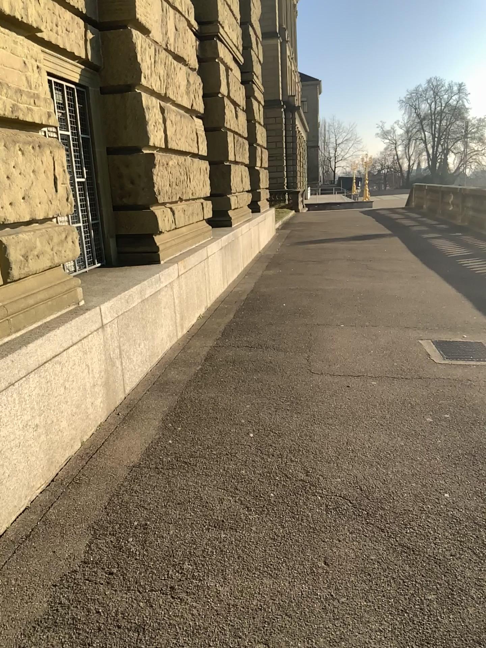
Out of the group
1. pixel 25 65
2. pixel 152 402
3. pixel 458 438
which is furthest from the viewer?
pixel 152 402

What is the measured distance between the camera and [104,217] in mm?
4895

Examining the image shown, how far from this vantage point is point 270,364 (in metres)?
4.32

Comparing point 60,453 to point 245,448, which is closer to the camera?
point 60,453

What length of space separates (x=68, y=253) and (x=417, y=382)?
2.55 metres

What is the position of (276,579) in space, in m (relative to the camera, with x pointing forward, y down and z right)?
(2.04, 1.00, 0.13)

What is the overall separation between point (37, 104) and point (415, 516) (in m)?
2.79

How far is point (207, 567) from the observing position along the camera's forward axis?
2.11 meters

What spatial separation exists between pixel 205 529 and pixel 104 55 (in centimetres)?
408

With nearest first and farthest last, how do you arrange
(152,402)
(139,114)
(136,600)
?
1. (136,600)
2. (152,402)
3. (139,114)

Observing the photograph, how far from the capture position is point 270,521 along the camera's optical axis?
2.38 meters

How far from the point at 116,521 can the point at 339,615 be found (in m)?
1.04

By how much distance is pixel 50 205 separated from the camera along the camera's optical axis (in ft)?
9.80

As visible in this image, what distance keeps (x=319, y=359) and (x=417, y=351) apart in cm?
86

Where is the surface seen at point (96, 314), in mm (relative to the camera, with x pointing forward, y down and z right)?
(3201, -18, -868)

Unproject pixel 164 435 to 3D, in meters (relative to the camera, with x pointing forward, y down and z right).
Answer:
(3.19, 0.70, -0.46)

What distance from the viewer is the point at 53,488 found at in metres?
2.63

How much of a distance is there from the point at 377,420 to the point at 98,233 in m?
2.98

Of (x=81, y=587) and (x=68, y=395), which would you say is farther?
(x=68, y=395)

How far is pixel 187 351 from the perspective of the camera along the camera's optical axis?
4.60m

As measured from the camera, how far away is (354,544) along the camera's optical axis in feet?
7.31

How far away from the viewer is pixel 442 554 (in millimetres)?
2148

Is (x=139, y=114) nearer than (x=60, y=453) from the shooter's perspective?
No
